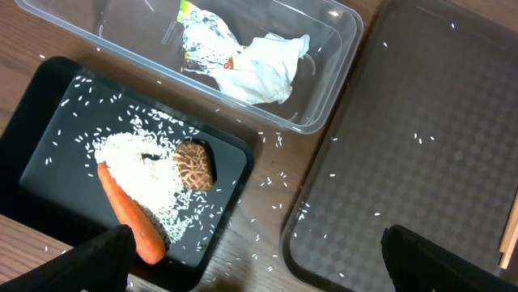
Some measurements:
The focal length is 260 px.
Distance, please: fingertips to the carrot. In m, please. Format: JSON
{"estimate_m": 0.268}

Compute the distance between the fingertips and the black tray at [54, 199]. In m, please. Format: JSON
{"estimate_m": 0.352}

